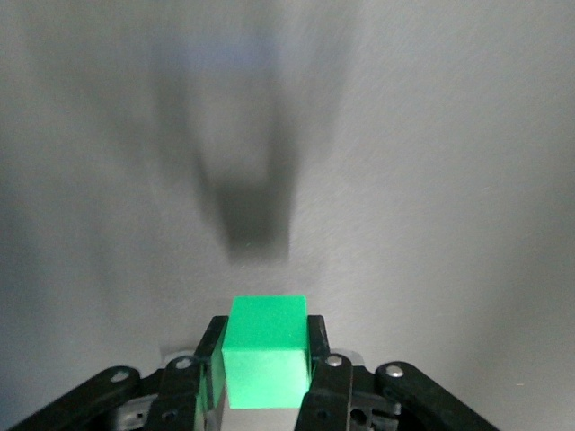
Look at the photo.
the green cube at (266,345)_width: 33 millimeters
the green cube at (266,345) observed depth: 137 millimeters
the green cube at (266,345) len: 47 millimeters
